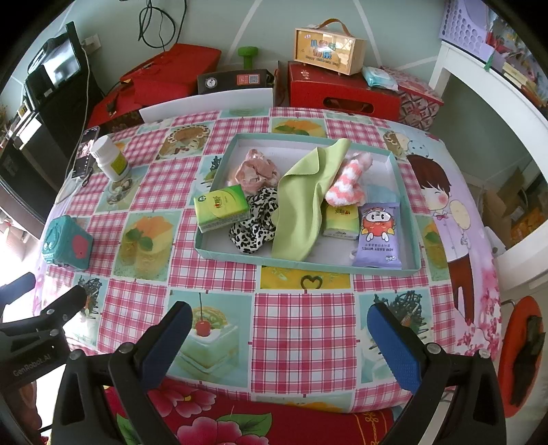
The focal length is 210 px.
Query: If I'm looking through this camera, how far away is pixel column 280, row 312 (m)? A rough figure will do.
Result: About 0.24 m
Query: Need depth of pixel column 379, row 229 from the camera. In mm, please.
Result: About 244 mm
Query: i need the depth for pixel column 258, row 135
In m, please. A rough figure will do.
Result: About 0.34 m
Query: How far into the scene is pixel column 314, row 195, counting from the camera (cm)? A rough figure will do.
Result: About 25 cm
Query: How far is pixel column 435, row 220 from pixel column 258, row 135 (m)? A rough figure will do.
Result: About 0.34 m
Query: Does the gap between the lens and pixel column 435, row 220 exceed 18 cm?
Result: Yes
